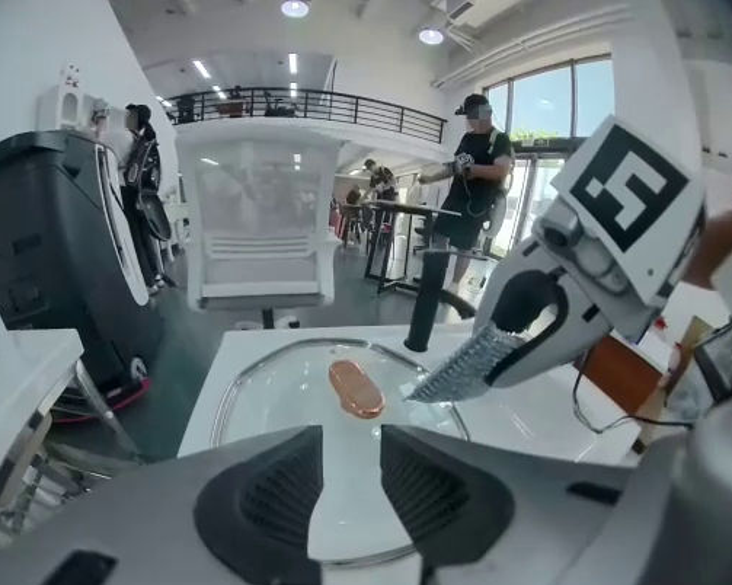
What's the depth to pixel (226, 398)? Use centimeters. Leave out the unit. 22.0
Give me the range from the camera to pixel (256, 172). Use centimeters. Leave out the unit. 53.0
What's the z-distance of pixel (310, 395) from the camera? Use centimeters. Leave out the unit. 26.9
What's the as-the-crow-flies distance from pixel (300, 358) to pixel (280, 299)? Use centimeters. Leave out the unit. 42.4
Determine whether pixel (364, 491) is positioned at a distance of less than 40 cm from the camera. yes
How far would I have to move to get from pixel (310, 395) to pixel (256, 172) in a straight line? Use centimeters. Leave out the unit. 58.9
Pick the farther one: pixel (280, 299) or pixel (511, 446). pixel (280, 299)
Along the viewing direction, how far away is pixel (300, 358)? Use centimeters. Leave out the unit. 32.2
